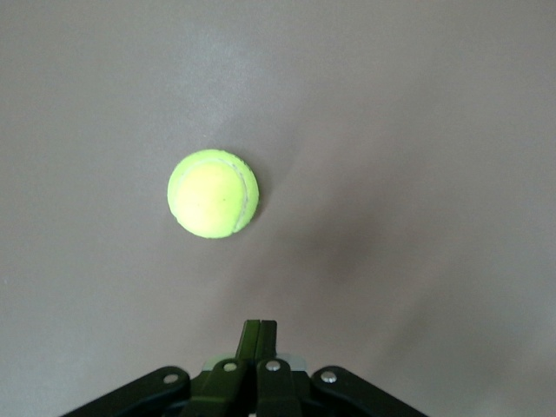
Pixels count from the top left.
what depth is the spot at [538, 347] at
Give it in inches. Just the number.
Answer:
12.7
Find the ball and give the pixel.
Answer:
[212, 195]
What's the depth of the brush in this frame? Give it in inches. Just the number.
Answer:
Not in view.
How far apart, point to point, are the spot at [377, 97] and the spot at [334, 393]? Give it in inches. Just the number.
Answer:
9.3
